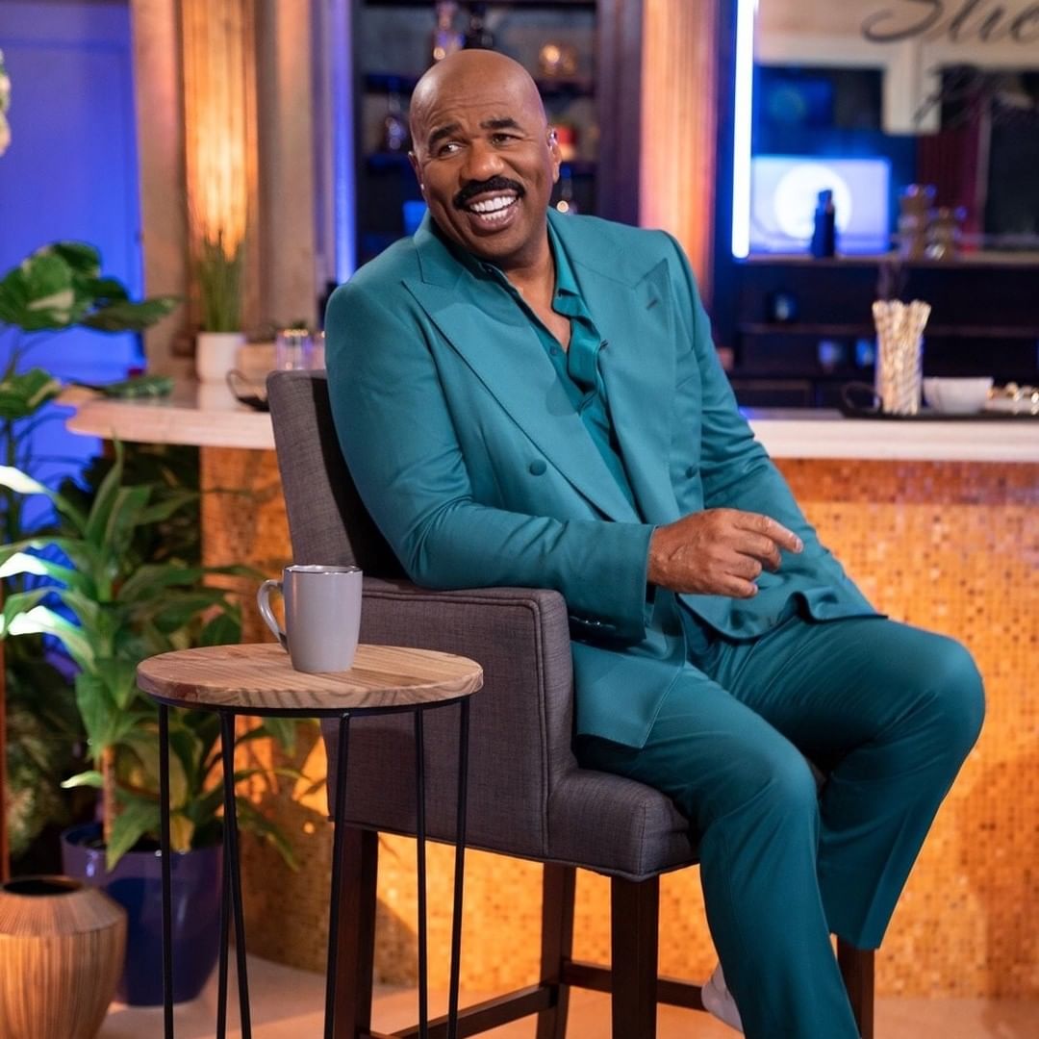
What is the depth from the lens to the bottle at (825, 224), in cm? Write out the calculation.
Edge pixels: (823, 189), (823, 259)
Physical size across the view ≈ 30.1 cm
Size in the image = 259 - 189 = 70 px
Focal length ≈ 1710 px
Distance = focal length · physical size / size in the image = 1710 · 30.1 / 70 = 735.3 cm
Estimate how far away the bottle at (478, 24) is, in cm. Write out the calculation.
Edge pixels: (477, 0), (475, 48)
Physical size across the view ≈ 21.9 cm
Size in the image = √((477 - 475)² + (48 - 0)²) = 48 px
Distance = focal length · physical size / size in the image = 1710 · 21.9 / 48 = 780.2 cm
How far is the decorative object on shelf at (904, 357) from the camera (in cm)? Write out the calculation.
Edge pixels: (899, 300), (895, 415)
Physical size across the view ≈ 20.3 cm
Size in the image = √((899 - 895)² + (415 - 300)²) = 115 px
Distance = focal length · physical size / size in the image = 1710 · 20.3 / 115 = 301.9 cm
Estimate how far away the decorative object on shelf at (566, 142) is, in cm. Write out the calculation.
Edge pixels: (562, 123), (570, 161)
Physical size across the view ≈ 17.8 cm
Size in the image = √((570 - 562)² + (161 - 123)²) = 39 px
Distance = focal length · physical size / size in the image = 1710 · 17.8 / 39 = 780.5 cm
